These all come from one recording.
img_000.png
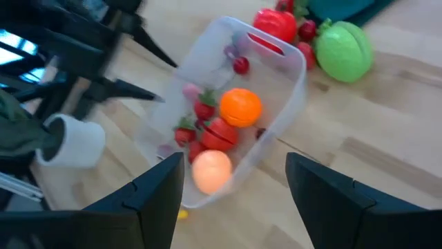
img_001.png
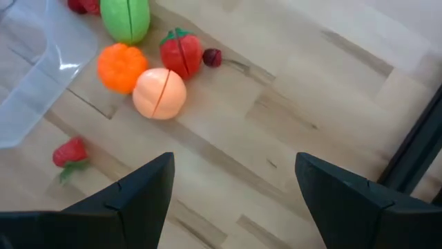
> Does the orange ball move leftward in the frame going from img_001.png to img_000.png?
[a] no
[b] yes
[a]
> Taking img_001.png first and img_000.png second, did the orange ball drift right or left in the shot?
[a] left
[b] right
[b]
